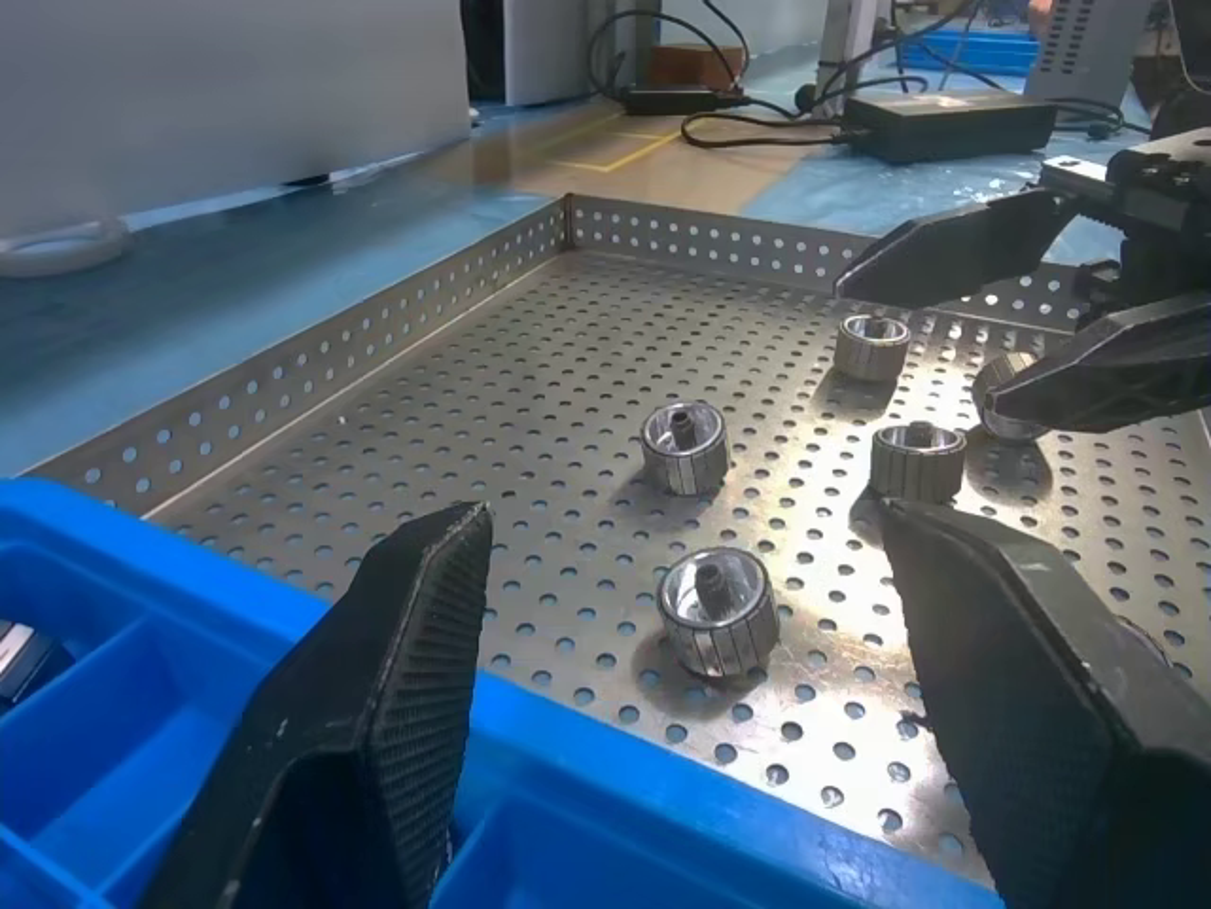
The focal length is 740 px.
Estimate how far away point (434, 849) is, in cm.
7.5
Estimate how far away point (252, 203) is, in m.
0.64
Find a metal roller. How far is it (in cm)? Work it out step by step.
Location: (918, 455)
Endpoints: (871, 456), (961, 466)
Apparent size = √((961 - 871)² + (466 - 456)²) = 91 px
Actual size ≈ 3.4 cm
Distance = focal length · actual size / apparent size = 740 · 3.4 / 91 = 27.6 cm
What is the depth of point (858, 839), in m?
0.13
